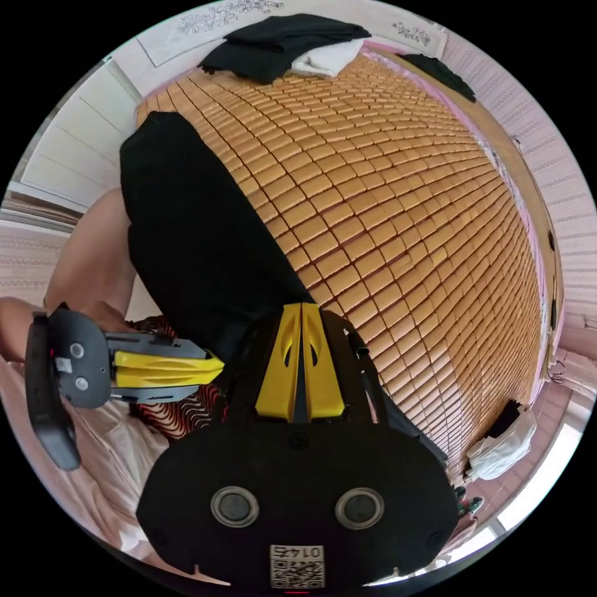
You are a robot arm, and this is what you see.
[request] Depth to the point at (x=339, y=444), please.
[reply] 43 mm
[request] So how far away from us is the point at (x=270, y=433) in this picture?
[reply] 46 mm
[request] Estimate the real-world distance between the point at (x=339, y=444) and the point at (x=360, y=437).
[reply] 7 mm
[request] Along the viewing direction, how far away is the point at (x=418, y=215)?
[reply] 203 mm
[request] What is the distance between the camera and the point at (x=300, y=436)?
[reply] 46 mm
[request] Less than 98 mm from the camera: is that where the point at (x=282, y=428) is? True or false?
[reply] true
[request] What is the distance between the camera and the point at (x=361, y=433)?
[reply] 45 mm
